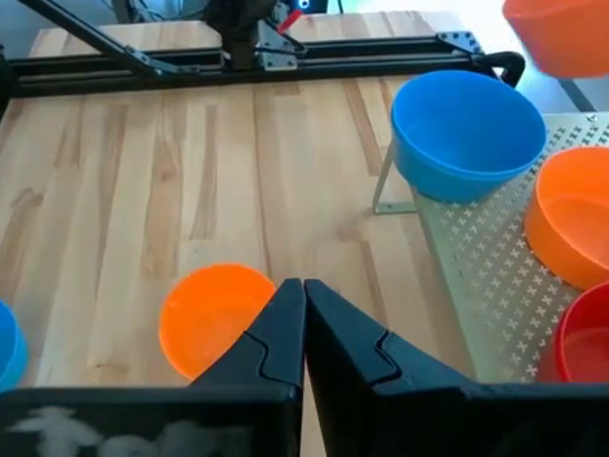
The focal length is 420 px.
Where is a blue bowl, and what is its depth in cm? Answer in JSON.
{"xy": [467, 124], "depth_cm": 37.7}
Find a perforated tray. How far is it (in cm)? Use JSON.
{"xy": [512, 297], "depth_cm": 30.5}
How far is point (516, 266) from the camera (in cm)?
31.9
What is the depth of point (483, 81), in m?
0.357
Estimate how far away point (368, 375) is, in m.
0.062
